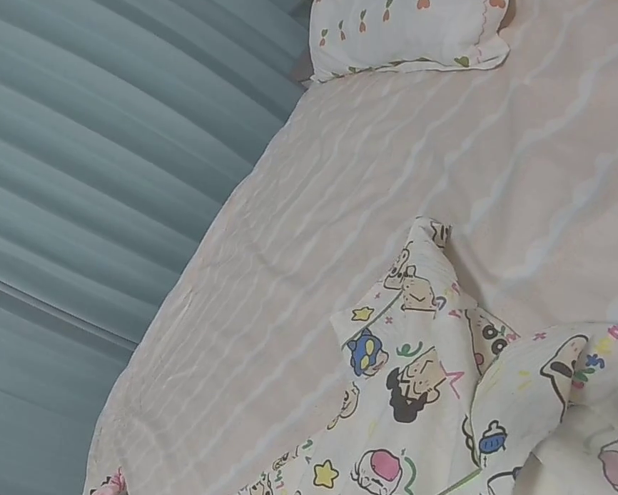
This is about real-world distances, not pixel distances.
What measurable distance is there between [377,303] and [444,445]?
0.164 m

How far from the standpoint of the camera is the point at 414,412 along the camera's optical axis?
23.9cm

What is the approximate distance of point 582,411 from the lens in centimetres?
16.0

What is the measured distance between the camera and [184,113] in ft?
4.402

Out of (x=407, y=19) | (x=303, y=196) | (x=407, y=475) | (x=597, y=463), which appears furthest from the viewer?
(x=303, y=196)

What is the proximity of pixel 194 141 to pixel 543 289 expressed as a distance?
1373mm

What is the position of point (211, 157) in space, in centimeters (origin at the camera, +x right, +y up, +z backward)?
(-37.4, 35.7, -142.7)

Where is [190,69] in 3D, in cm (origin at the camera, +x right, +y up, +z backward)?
(-42.1, 66.7, -129.9)

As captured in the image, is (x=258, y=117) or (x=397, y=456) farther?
(x=258, y=117)

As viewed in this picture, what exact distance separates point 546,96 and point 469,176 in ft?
0.372

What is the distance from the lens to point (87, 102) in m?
1.215

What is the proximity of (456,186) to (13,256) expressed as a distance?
1643 millimetres

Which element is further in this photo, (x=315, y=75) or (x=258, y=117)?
(x=258, y=117)

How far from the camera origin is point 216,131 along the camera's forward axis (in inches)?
55.22

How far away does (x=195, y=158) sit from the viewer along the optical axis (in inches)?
55.45

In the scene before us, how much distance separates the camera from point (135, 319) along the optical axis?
1.537 m

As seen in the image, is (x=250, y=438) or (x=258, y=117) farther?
(x=258, y=117)

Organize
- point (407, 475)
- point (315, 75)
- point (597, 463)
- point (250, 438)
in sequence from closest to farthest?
1. point (597, 463)
2. point (407, 475)
3. point (250, 438)
4. point (315, 75)

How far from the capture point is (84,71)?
1.175 meters

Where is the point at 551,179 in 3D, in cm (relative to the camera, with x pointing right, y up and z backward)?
(19.2, 6.1, -27.0)

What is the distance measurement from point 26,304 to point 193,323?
1.061m

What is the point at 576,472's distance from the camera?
137 millimetres

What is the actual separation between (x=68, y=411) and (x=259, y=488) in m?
1.827
